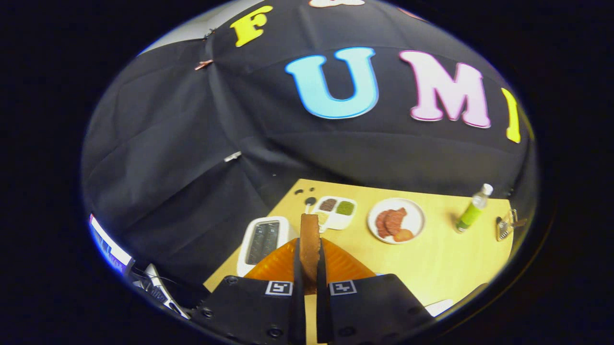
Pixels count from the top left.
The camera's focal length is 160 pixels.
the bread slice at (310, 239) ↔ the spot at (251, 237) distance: 316 millimetres.
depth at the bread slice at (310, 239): 127 millimetres.
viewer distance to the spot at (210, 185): 732 millimetres.
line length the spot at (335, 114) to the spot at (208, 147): 670 millimetres.
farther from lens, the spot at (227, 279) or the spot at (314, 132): The spot at (314, 132).
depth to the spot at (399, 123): 455 millimetres.
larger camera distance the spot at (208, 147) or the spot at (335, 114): The spot at (208, 147).
